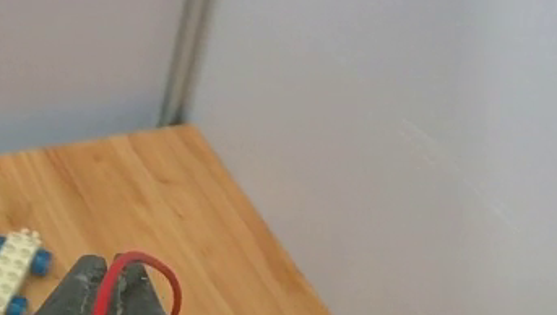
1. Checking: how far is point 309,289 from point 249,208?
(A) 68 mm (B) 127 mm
B
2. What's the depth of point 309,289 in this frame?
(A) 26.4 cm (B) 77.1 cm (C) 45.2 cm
B
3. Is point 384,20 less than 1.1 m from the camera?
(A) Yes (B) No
A
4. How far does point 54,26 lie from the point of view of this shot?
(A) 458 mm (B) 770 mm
B
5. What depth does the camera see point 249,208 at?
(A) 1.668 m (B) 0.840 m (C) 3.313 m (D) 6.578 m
B
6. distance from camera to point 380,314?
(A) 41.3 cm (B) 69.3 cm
B
